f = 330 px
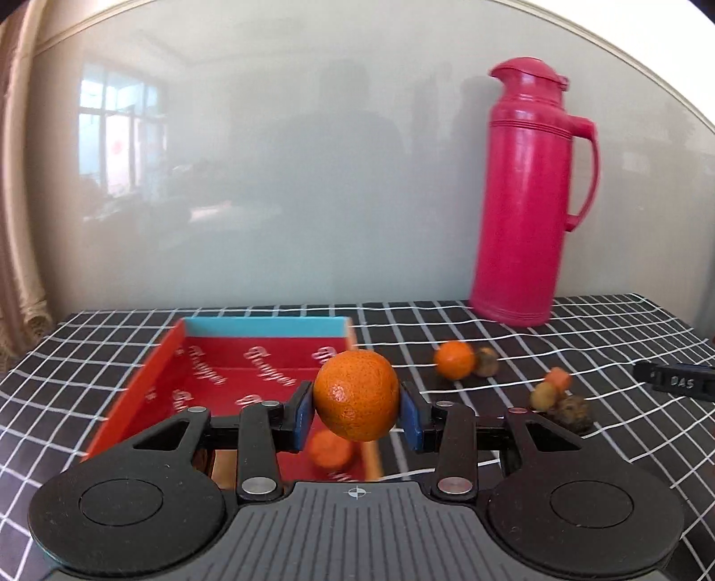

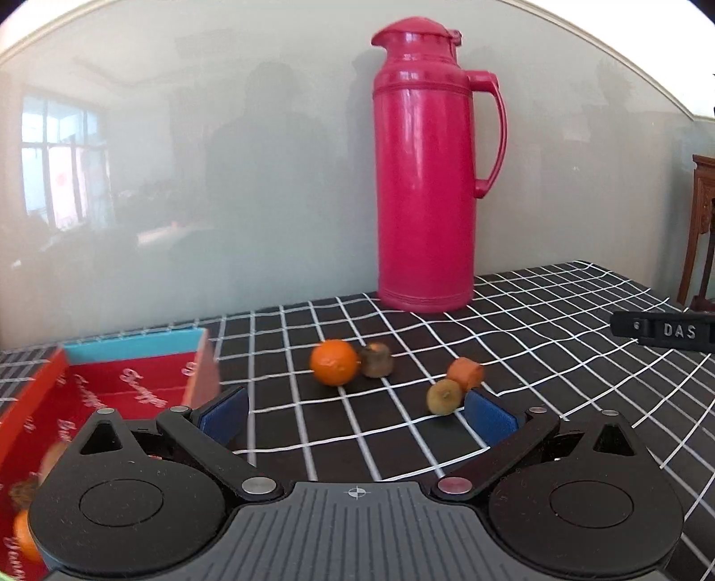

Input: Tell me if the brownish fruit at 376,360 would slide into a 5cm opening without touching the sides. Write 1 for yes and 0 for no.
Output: 1
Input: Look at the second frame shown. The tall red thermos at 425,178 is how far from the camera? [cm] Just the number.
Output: 35.8
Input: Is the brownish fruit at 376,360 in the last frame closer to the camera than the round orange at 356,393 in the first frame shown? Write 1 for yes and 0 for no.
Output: 0
